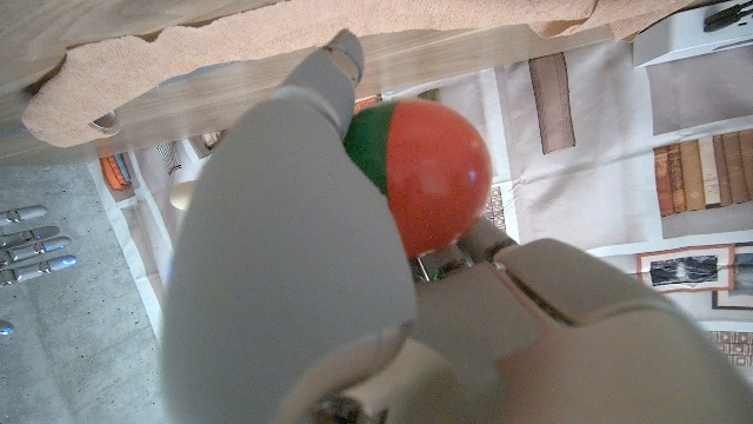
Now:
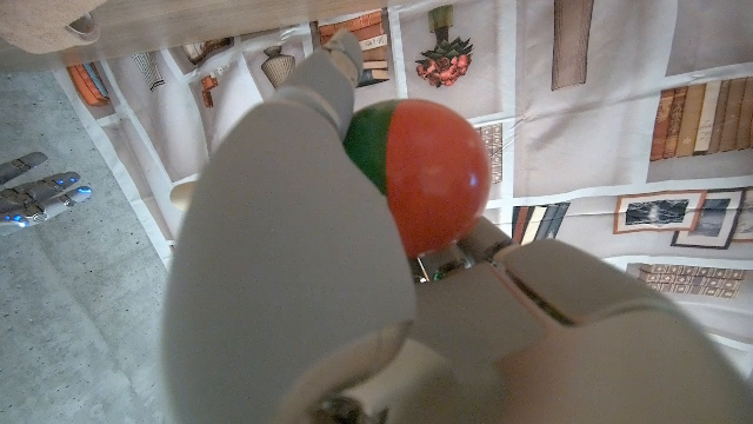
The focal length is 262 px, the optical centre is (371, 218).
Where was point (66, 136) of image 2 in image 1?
[86, 218]
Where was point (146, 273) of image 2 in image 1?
[140, 357]
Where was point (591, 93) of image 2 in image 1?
[583, 155]
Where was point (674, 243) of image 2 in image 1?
[716, 305]
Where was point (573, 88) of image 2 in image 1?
[564, 151]
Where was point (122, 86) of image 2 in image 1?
[144, 172]
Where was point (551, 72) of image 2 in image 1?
[540, 138]
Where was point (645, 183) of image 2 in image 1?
[662, 239]
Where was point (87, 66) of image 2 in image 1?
[117, 156]
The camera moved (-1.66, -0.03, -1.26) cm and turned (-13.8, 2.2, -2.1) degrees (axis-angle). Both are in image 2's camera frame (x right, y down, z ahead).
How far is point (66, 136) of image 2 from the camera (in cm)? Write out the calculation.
In image 1: (86, 218)
Lens distortion: small
Corrected for the turn = (86, 218) rotated by (13.8, -2.2, 2.1) degrees = (54, 140)
Disparity in x = 54 - 66 = -12 px
Pixels from centre = 54 - 371 = -317 px
Depth = (focal length × move right - pixels from centre × move ahead) / disparity = (262 × (-1.66) - (-317) × (-1.26)) / (-12) = (-434.92 - 399.42) / (-12) = -834.34 / (-12) = 69.5 cm
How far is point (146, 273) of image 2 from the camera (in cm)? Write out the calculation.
In image 1: (140, 357)
Lens distortion: small, but non-square pixels can throw off triangulation
Depth by eye ≈ 90.5 cm
